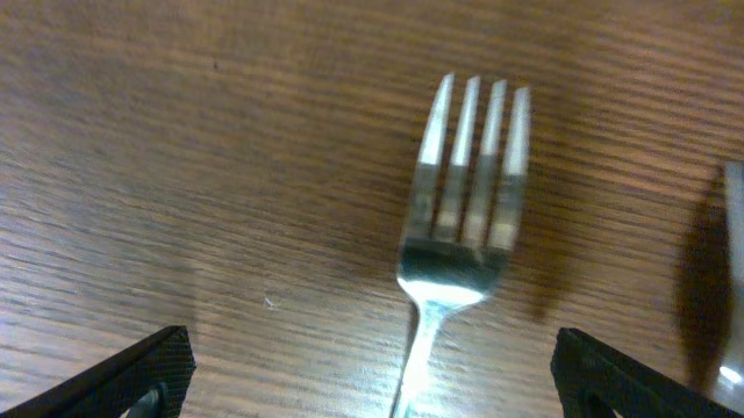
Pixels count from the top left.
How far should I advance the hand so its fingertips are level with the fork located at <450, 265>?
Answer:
Approx. 1.4 cm.
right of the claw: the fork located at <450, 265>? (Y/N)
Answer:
Y
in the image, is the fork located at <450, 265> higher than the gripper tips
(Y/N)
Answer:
Y.
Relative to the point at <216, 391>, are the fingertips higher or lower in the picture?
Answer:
Higher.
